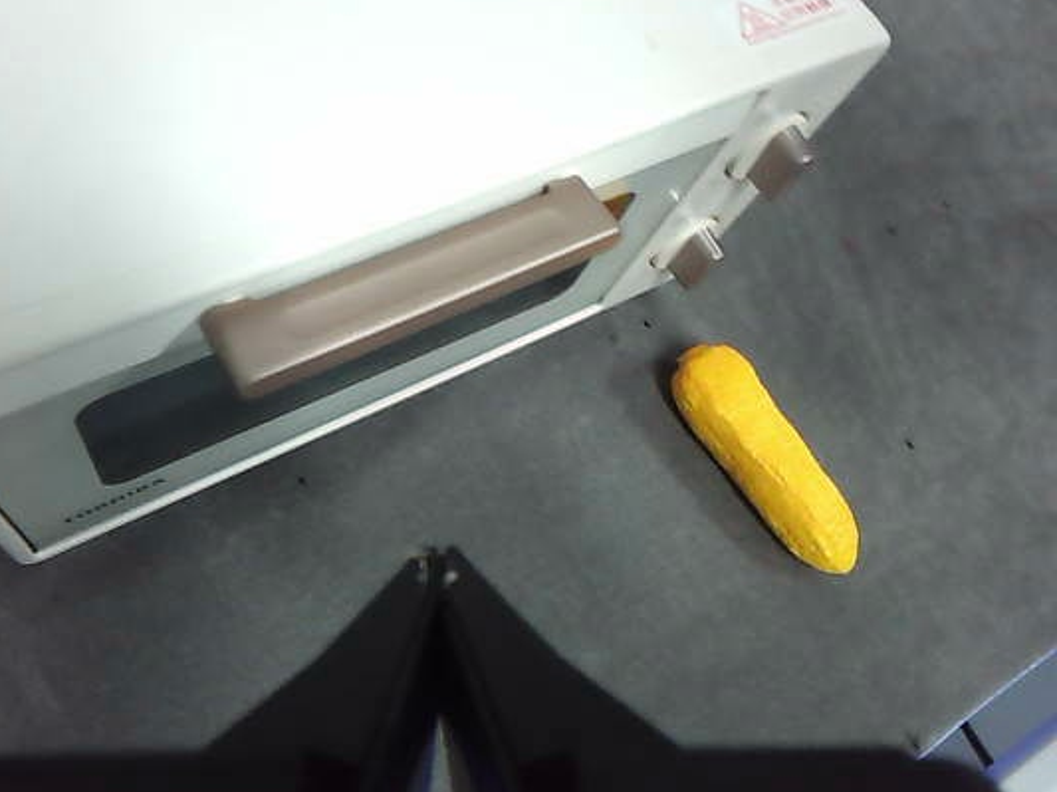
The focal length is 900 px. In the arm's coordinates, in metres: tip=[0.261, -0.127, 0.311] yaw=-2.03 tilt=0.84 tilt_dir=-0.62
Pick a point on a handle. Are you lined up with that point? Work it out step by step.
Handle: at (278, 340)
Going straight down, the gripper lands at: (321, 778)
Offset right in the image: about -0.029 m
Offset up in the image: about 0.101 m
Image right, in the arm's axes = (cos(yaw), sin(yaw)) = (cos(-2.03), sin(-2.03)) = (-0.443, -0.896)
Image up, in the arm's axes = (-sin(yaw), cos(yaw)) = (0.896, -0.443)
Move = offset right * image right + offset up * image up = -0.029 * (-0.443, -0.896) + 0.101 * (0.896, -0.443) = (0.103, -0.019) m
Target = tip + move = (0.261, -0.127) + (0.103, -0.019) = (0.364, -0.146) m
Distance to move = sqrt(0.103^2 + (-0.019)^2) = 0.105 m
Lined up (within 0.02 m)? 0.105 >= 0.02, so no
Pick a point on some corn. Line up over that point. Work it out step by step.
Corn: at (724, 399)
Going straight down, the gripper lands at: (321, 778)
Offset right in the image: about 0.197 m
Offset up in the image: about 0.180 m
Image right, in the arm's axes = (cos(yaw), sin(yaw)) = (cos(-2.03), sin(-2.03)) = (-0.443, -0.896)
Image up, in the arm's axes = (-sin(yaw), cos(yaw)) = (0.896, -0.443)
Move = offset right * image right + offset up * image up = 0.197 * (-0.443, -0.896) + 0.180 * (0.896, -0.443) = (0.074, -0.256) m
Target = tip + move = (0.261, -0.127) + (0.074, -0.256) = (0.335, -0.383) m
Distance to move = sqrt(0.074^2 + (-0.256)^2) = 0.266 m
Lined up before the move (within 0.02 m)? 0.266 >= 0.02, so no
